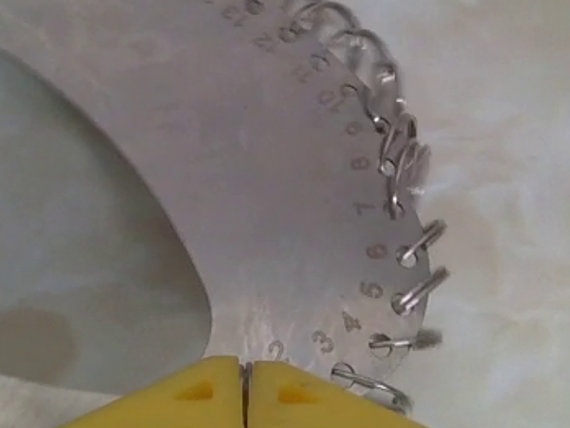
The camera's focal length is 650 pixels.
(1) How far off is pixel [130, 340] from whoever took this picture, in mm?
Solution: 133 millimeters
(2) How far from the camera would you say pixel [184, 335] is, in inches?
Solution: 5.4 inches
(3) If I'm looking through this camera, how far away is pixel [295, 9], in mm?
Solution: 152 millimeters
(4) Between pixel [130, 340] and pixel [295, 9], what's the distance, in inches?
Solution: 3.3 inches
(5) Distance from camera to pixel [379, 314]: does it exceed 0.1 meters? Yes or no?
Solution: yes
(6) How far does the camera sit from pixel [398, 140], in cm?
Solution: 14.9 centimeters
